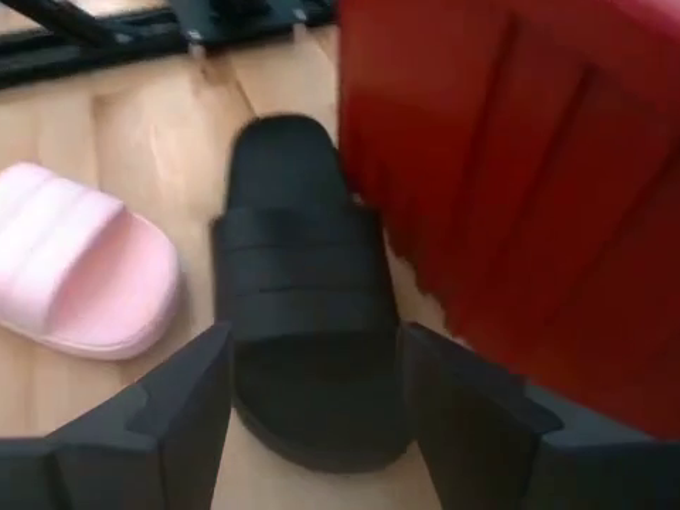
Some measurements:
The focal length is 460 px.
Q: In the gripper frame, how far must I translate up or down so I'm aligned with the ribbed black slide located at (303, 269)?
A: down by 3.5 centimetres
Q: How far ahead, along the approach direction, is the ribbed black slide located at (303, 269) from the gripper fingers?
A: 12.7 centimetres
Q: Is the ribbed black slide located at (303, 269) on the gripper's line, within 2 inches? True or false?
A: true
